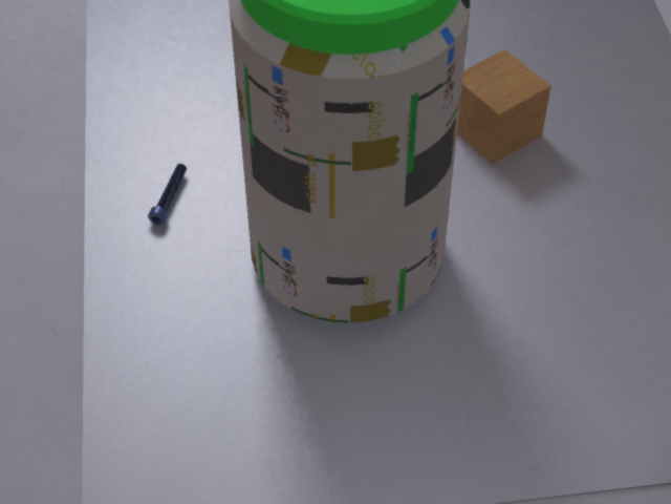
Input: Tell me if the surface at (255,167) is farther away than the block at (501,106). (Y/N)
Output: N
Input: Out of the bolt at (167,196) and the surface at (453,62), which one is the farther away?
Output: The bolt at (167,196)
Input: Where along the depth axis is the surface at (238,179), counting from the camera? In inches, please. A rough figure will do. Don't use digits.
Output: Twenty inches
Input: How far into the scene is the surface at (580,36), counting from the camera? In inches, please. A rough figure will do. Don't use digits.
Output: Twenty-two inches
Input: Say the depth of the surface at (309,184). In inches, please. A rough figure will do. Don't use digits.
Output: Fifteen inches
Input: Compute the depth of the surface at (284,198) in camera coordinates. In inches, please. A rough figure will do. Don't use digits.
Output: Sixteen inches
